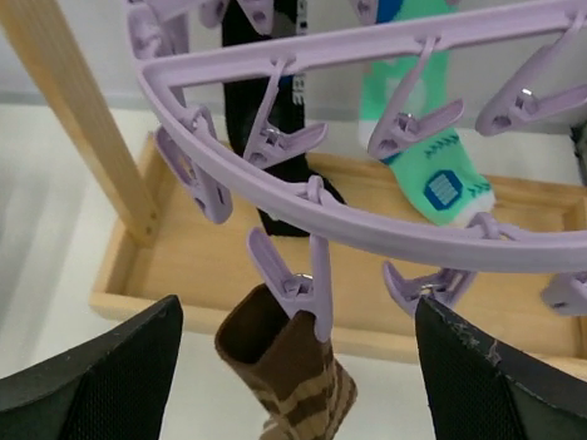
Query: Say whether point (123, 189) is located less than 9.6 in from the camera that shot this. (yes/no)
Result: No.
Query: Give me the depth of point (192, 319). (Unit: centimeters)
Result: About 52.5 cm.
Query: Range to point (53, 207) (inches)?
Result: About 25.4 in.
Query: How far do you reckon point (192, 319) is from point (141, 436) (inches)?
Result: About 16.7 in.
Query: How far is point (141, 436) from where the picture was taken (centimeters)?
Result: About 11.2 cm.
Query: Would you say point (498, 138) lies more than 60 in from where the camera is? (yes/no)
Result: No.
